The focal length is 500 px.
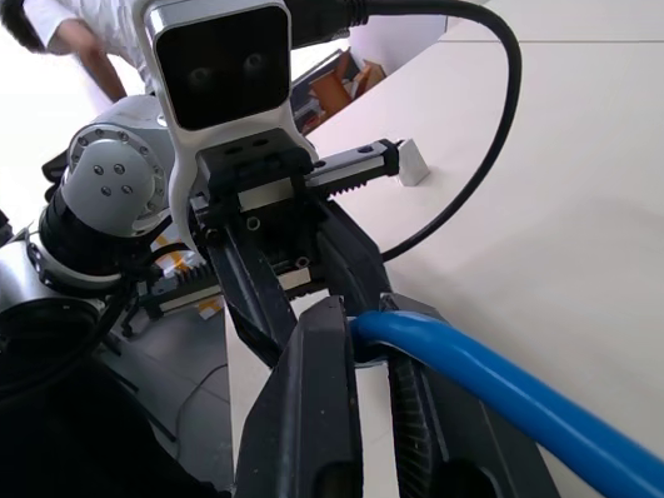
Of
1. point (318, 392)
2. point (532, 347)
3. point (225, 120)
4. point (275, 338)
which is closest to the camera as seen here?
point (318, 392)

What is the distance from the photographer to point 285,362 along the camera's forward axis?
0.07m

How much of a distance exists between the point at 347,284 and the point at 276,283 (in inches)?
0.81

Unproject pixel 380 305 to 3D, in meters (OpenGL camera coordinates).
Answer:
(0.009, -0.011, -0.095)

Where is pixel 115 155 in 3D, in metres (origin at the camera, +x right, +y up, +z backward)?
(-0.104, 0.045, -0.237)

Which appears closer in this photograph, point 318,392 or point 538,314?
point 318,392

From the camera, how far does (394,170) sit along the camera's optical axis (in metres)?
0.19

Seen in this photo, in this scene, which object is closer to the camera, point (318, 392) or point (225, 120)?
point (318, 392)

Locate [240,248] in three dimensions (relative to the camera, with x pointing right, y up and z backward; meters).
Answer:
(-0.028, 0.000, -0.153)

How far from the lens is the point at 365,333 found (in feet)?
0.27

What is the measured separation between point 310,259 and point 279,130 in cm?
4.7

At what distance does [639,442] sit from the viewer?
16.7 centimetres

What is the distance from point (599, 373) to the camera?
7.63 inches

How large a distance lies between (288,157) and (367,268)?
0.158 feet

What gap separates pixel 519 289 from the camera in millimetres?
250

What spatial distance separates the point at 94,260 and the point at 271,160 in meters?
0.17

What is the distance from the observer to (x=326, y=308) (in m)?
0.09

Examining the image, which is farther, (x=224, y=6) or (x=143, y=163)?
(x=143, y=163)

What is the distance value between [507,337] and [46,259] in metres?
0.25

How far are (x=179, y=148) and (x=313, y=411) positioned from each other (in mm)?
128

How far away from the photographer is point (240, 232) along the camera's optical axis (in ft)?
0.52

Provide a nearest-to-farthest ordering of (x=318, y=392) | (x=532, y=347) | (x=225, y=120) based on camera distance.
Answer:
(x=318, y=392) < (x=225, y=120) < (x=532, y=347)

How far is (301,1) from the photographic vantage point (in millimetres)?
161
